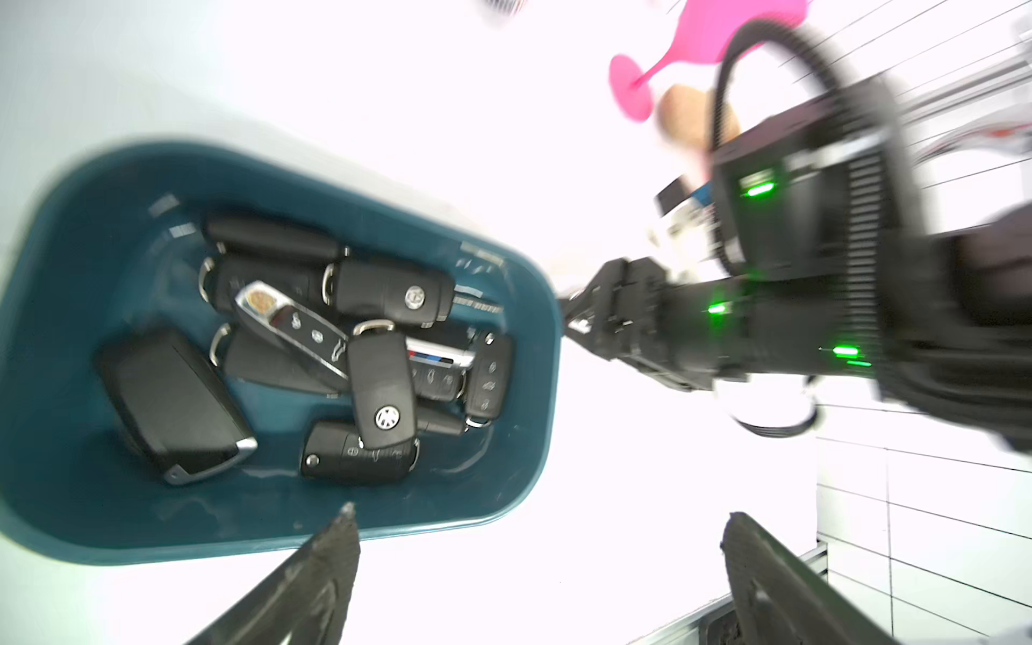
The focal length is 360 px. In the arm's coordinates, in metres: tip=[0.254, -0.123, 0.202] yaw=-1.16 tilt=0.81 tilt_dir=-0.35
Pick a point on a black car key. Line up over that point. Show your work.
Black car key: pixel (378, 352)
Going straight down, the gripper lands at: (391, 436)
Offset right in the picture ≈ -0.008 m
Offset up in the picture ≈ 0.044 m
Picture right, in the arm's axes = (cos(yaw), sin(yaw)) = (cos(-1.16), sin(-1.16)) = (0.399, -0.917)
Picture up, in the arm's axes = (-sin(yaw), cos(yaw)) = (0.917, 0.399)
Move = offset right × picture right + offset up × picture up = -0.008 × (0.399, -0.917) + 0.044 × (0.917, 0.399) = (0.037, 0.025) m
New position = tip + move = (0.254, -0.123) + (0.037, 0.025) = (0.291, -0.098) m
Length of the move = √(0.037² + 0.025²) = 0.045 m
Lined up already (within 0.02 m)? 0.045 ≥ 0.02, so no
